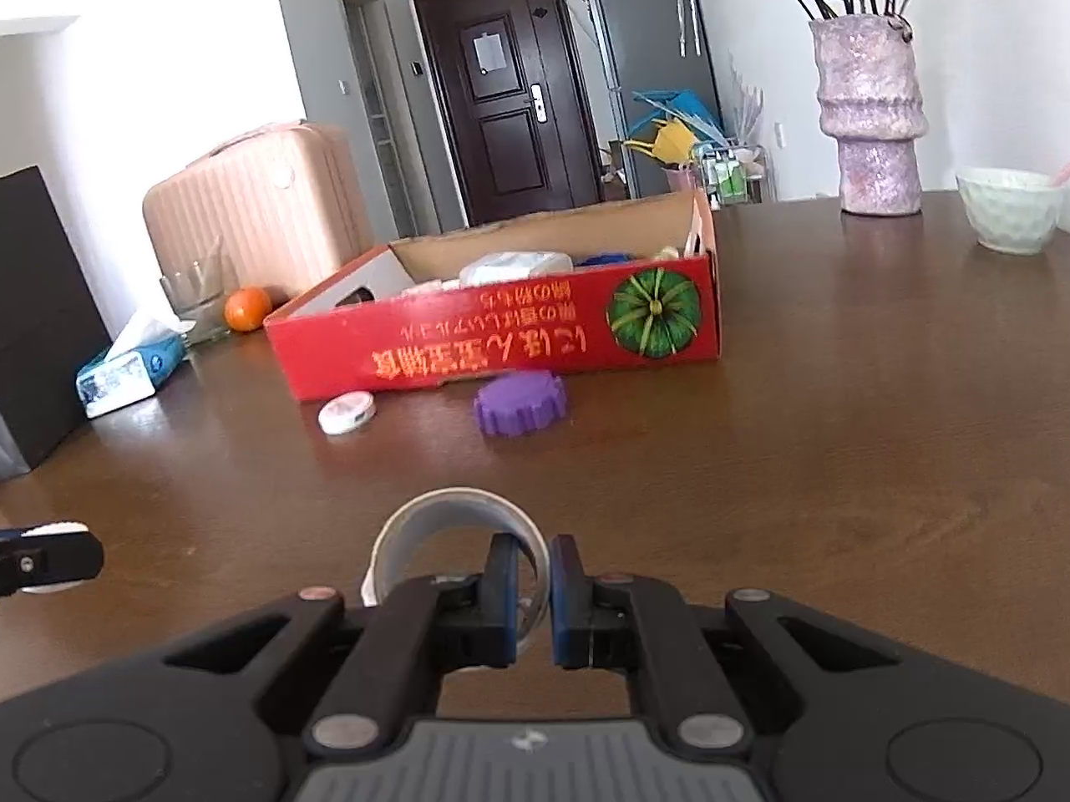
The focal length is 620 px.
Identify the one closer to the camera: the white round lid or the purple cap. -> The purple cap.
From this photo, how wide is the purple cap? -> 0.053 metres.
